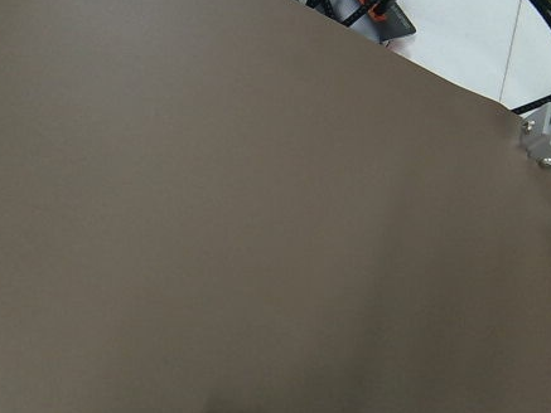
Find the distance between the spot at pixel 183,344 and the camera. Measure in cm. 27.1 centimeters
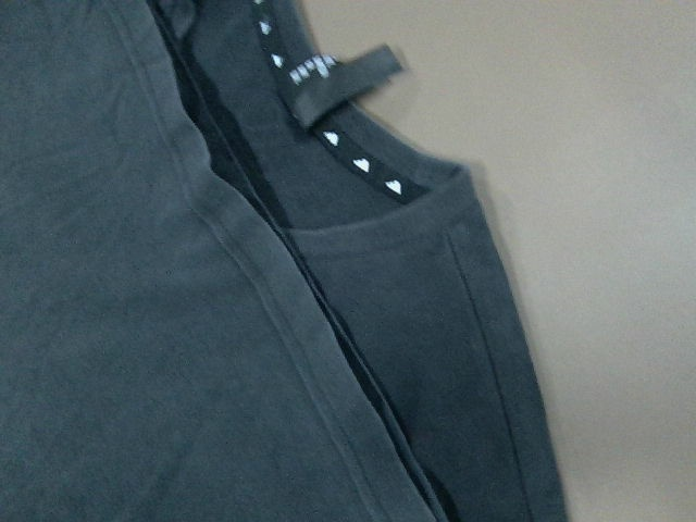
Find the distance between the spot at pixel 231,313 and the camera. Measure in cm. 22.6 centimeters
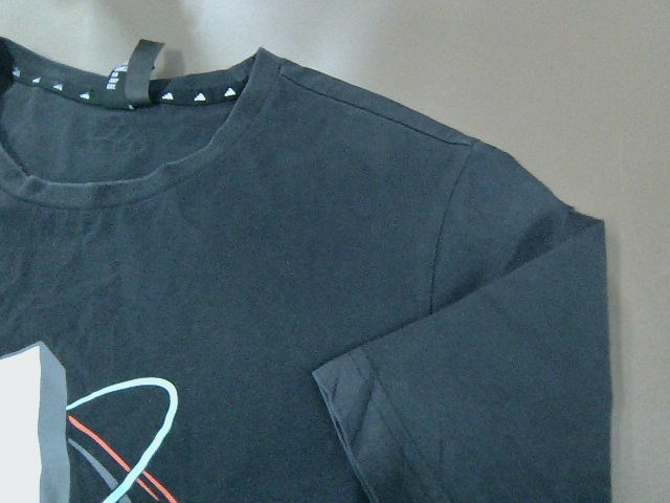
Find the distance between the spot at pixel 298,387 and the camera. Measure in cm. 22.6 centimeters
